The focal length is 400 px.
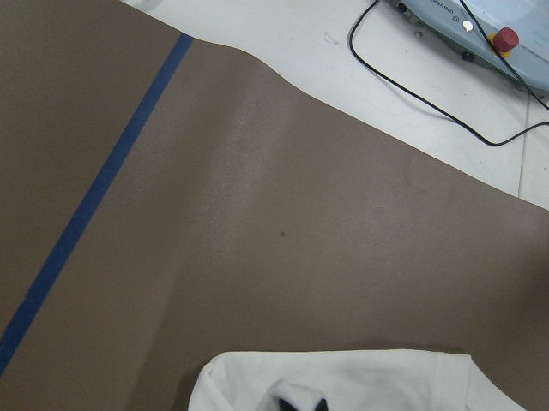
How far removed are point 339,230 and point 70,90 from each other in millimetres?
206

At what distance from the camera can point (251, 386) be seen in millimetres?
237

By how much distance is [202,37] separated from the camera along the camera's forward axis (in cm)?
42.7

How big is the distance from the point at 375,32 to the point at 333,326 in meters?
0.40

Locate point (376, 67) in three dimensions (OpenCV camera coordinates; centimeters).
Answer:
(12.4, -17.2, 48.8)

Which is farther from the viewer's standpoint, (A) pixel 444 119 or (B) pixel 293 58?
(A) pixel 444 119

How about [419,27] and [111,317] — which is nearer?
[111,317]

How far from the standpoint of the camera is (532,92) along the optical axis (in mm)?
521

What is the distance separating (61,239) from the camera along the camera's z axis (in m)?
0.23

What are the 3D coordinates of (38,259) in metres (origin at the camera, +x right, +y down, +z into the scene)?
(-0.135, 0.029, 0.227)

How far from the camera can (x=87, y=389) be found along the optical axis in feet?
0.70

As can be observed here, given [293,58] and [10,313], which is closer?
[10,313]

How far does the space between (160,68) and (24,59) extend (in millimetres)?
86

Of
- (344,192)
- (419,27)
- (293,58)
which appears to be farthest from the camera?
(419,27)

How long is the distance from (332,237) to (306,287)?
41 mm

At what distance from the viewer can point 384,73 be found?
48.9 centimetres

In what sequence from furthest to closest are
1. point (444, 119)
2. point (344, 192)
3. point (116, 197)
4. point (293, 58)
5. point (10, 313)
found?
point (444, 119)
point (293, 58)
point (344, 192)
point (116, 197)
point (10, 313)

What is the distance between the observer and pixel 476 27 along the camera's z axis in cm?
51.2

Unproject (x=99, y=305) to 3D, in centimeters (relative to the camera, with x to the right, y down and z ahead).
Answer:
(-10.0, 5.6, 22.9)

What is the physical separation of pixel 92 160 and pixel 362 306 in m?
0.20

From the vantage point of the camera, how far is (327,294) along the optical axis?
27.2 centimetres

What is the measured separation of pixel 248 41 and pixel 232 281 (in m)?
0.30

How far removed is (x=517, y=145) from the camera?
1.698 ft
